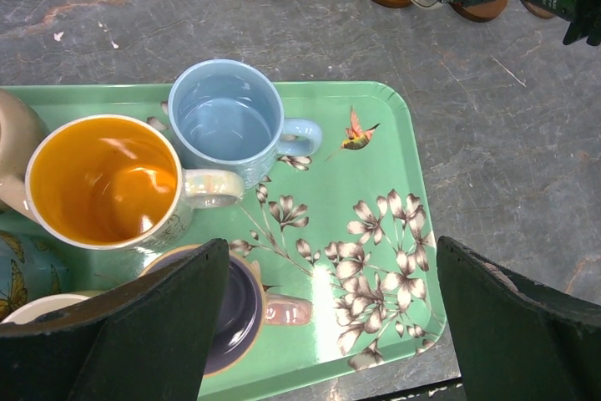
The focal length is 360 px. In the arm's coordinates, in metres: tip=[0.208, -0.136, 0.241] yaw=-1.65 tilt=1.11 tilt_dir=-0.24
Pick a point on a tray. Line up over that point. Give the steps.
Tray: at (360, 334)
Where the gripper would land: (264, 264)
Error right in the picture ≈ 0.102 m
Error up in the picture ≈ -0.073 m
Picture right, in the arm's axes = (cos(yaw), sin(yaw)) = (cos(-1.65), sin(-1.65)) = (-0.079, -0.997)
Picture up, in the arm's axes = (-sin(yaw), cos(yaw)) = (0.997, -0.079)
Move = error right × picture right + error up × picture up = 0.102 × (-0.079, -0.997) + (-0.073) × (0.997, -0.079) = (-0.081, -0.096) m
New position = tip + move = (0.208, -0.136) + (-0.081, -0.096) = (0.127, -0.232) m
Distance to move = √((-0.081)² + (-0.096)²) = 0.126 m
Lined up before moving (within 0.02 m)? 0.126 ≥ 0.02, so no
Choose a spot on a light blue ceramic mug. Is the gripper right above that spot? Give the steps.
Light blue ceramic mug: at (229, 123)
Where the gripper would land: (264, 264)
Error right in the picture ≈ -0.040 m
Error up in the picture ≈ 0.143 m
Picture right, in the arm's axes = (cos(yaw), sin(yaw)) = (cos(-1.65), sin(-1.65)) = (-0.079, -0.997)
Picture up, in the arm's axes = (-sin(yaw), cos(yaw)) = (0.997, -0.079)
Move = error right × picture right + error up × picture up = -0.040 × (-0.079, -0.997) + 0.143 × (0.997, -0.079) = (0.146, 0.029) m
New position = tip + move = (0.208, -0.136) + (0.146, 0.029) = (0.354, -0.107) m
Distance to move = √(0.146² + 0.029²) = 0.149 m
Lined up (within 0.02 m)? 0.149 ≥ 0.02, so no
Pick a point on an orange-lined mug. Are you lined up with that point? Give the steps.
Orange-lined mug: at (109, 192)
Where the gripper would land: (264, 264)
Error right in the picture ≈ -0.140 m
Error up in the picture ≈ 0.062 m
Picture right, in the arm's axes = (cos(yaw), sin(yaw)) = (cos(-1.65), sin(-1.65)) = (-0.079, -0.997)
Picture up, in the arm's axes = (-sin(yaw), cos(yaw)) = (0.997, -0.079)
Move = error right × picture right + error up × picture up = -0.140 × (-0.079, -0.997) + 0.062 × (0.997, -0.079) = (0.073, 0.135) m
New position = tip + move = (0.208, -0.136) + (0.073, 0.135) = (0.281, -0.001) m
Distance to move = √(0.073² + 0.135²) = 0.153 m
Lined up (within 0.02 m)? 0.153 ≥ 0.02, so no
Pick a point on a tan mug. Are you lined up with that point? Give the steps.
Tan mug: at (11, 131)
Where the gripper would land: (264, 264)
Error right in the picture ≈ -0.184 m
Error up in the picture ≈ 0.086 m
Picture right, in the arm's axes = (cos(yaw), sin(yaw)) = (cos(-1.65), sin(-1.65)) = (-0.079, -0.997)
Picture up, in the arm's axes = (-sin(yaw), cos(yaw)) = (0.997, -0.079)
Move = error right × picture right + error up × picture up = -0.184 × (-0.079, -0.997) + 0.086 × (0.997, -0.079) = (0.100, 0.177) m
New position = tip + move = (0.208, -0.136) + (0.100, 0.177) = (0.308, 0.041) m
Distance to move = √(0.100² + 0.177²) = 0.203 m
Lined up (within 0.02 m)? 0.203 ≥ 0.02, so no
